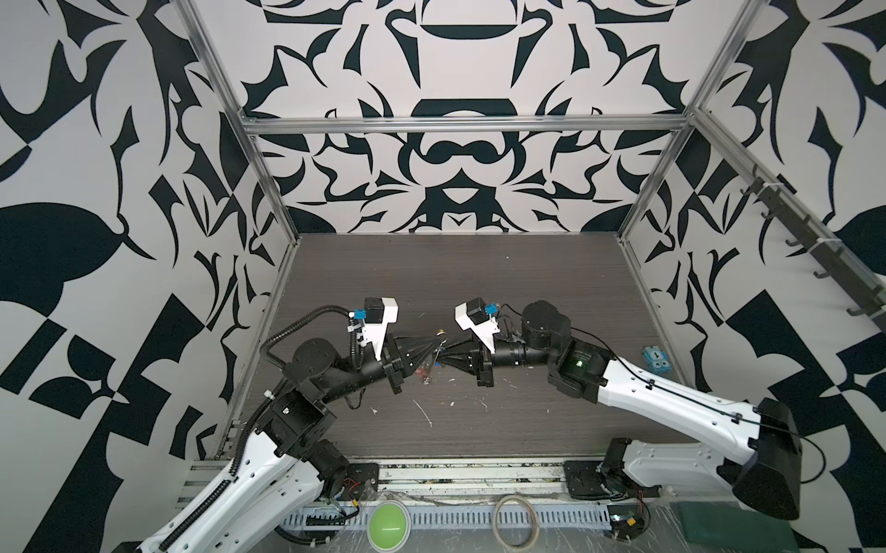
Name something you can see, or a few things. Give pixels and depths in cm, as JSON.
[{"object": "dark green cloth", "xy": [709, 527], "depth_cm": 68.7}, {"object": "white slotted cable duct", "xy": [297, 517], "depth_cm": 71.5}, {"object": "tape roll ring", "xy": [536, 524], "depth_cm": 69.0}, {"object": "aluminium front rail", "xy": [523, 480], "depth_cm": 76.6}, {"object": "green round button", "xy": [389, 525], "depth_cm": 69.4}, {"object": "aluminium frame crossbar", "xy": [245, 123], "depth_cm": 92.7}]
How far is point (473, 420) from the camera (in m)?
0.84
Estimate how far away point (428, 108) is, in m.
0.93
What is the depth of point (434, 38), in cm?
80.4
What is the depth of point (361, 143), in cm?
98.8
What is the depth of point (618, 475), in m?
0.65
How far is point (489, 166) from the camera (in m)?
1.06
